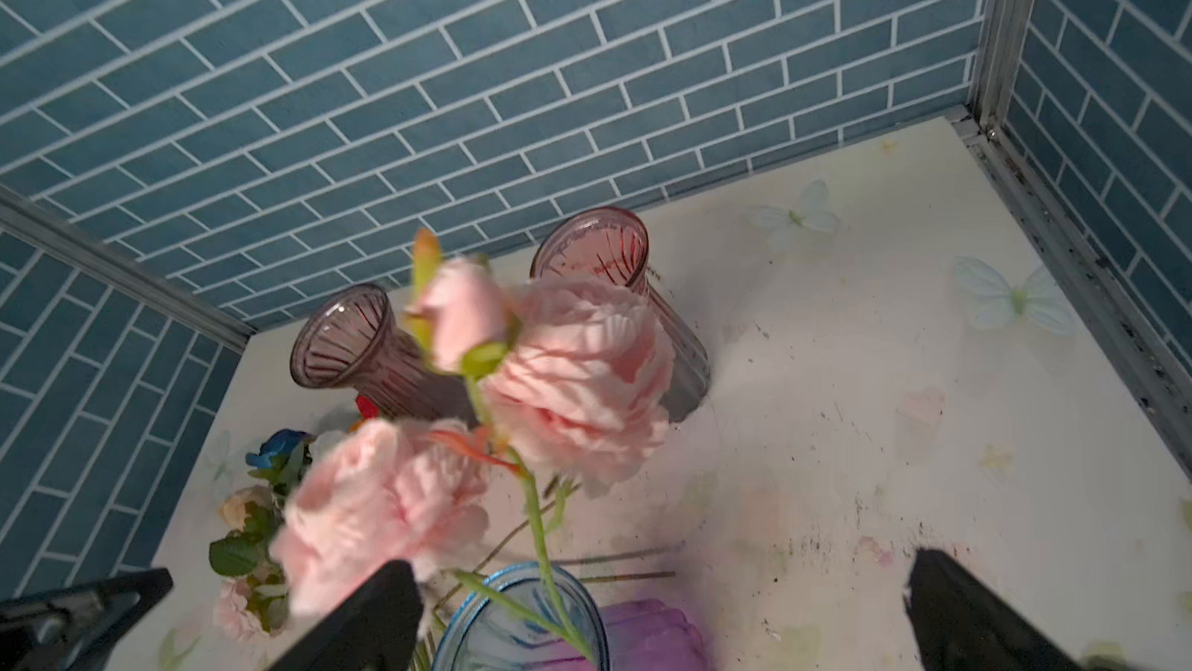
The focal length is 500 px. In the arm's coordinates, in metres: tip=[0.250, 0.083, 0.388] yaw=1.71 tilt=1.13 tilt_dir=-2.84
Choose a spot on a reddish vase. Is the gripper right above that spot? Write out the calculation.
Reddish vase: at (378, 359)
Where the gripper would land: (812, 662)
Gap right in the image ≈ -0.313 m
Gap up in the image ≈ 0.199 m
Image right, in the arm's axes = (cos(yaw), sin(yaw)) = (cos(1.71), sin(1.71)) = (-0.139, 0.990)
Image up, in the arm's axes = (-sin(yaw), cos(yaw)) = (-0.990, -0.139)
Move = gap right * image right + gap up * image up = -0.313 * (-0.139, 0.990) + 0.199 * (-0.990, -0.139) = (-0.154, -0.338) m
Goal = tip + move = (0.250, 0.083) + (-0.154, -0.338) = (0.096, -0.255) m
Distance to move = sqrt((-0.154)^2 + (-0.338)^2) = 0.371 m
Lined up (within 0.02 m)? 0.371 >= 0.02, so no
